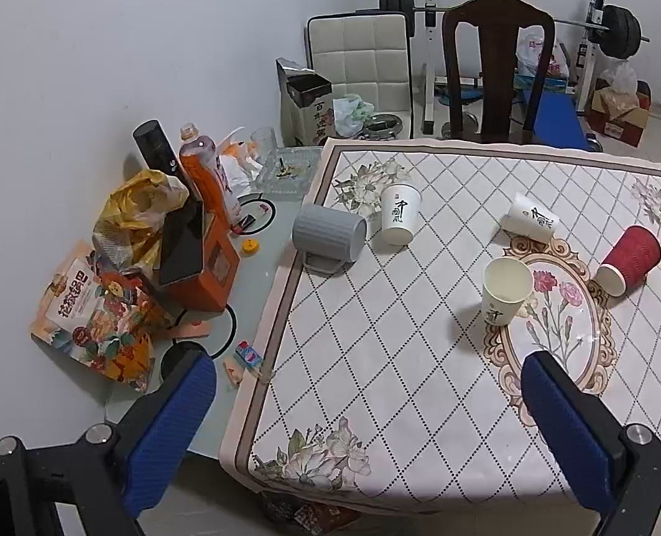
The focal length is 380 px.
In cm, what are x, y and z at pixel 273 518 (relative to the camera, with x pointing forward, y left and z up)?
(65.7, 12.8, -51.5)

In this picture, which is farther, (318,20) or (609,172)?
(318,20)

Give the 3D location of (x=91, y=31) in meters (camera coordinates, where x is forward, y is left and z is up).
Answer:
(0.444, 0.406, 0.373)

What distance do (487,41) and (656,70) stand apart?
1.968m

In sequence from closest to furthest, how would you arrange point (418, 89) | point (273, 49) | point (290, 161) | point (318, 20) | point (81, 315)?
point (81, 315) → point (290, 161) → point (273, 49) → point (318, 20) → point (418, 89)

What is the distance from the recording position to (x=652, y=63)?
5.478 feet

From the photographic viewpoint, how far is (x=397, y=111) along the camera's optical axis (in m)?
1.478

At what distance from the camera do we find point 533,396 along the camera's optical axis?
0.097m

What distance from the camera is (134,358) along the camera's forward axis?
53.6 cm

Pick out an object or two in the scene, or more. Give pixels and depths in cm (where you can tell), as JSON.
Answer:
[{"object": "dark wooden chair", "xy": [497, 64], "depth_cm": 114.0}, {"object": "patterned tablecloth", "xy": [395, 381], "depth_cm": 51.3}, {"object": "grey mug", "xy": [329, 233], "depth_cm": 60.4}, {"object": "orange box", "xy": [208, 269]}, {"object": "white paper cup", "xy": [533, 216], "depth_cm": 57.1}, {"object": "red ribbed cup", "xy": [629, 259], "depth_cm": 47.1}]

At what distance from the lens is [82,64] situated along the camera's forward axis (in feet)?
1.480

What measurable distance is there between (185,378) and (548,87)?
7.787 feet

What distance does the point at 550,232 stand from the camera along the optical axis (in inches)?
22.23

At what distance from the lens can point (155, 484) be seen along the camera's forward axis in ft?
0.250

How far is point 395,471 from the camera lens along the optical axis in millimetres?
437

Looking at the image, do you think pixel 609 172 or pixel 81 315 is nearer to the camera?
pixel 81 315

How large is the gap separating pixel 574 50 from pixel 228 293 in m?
2.575

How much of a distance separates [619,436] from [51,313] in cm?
62.2
